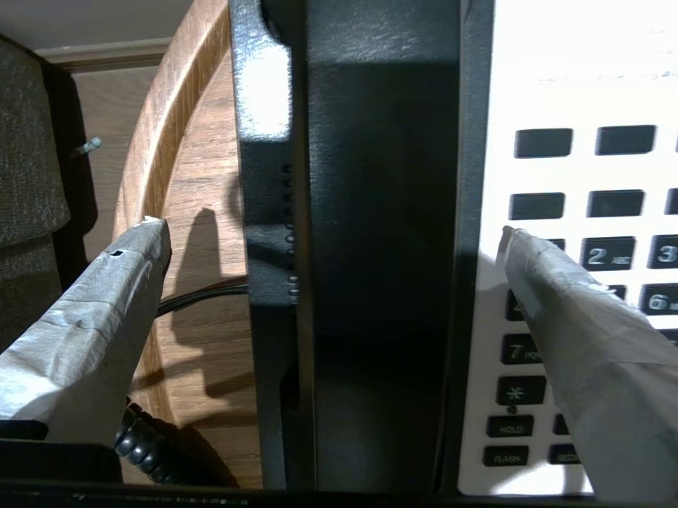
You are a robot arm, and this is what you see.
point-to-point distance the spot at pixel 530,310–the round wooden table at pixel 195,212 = 12.5 centimetres
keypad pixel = 626,204
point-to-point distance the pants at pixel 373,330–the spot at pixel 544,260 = can't see any pants
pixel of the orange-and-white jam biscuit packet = not visible
